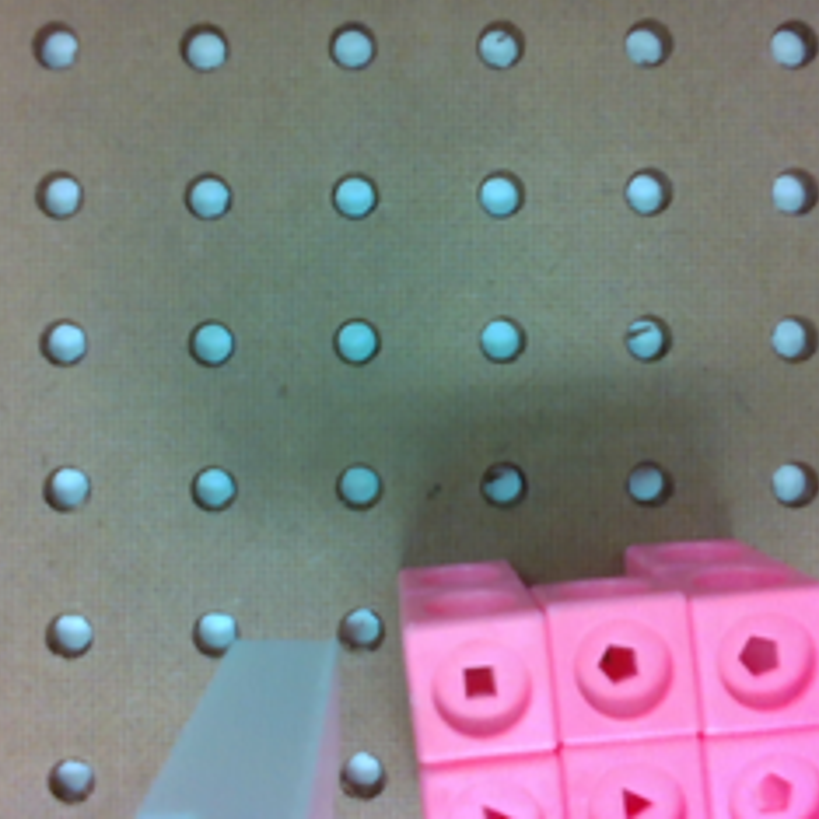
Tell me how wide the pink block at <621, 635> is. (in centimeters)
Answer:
1.9 cm
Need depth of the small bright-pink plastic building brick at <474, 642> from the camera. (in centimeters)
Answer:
14.8 cm or so.
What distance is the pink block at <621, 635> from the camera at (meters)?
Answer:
0.149 m or so.
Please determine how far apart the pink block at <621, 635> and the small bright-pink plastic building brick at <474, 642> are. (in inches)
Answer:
~0.8 in
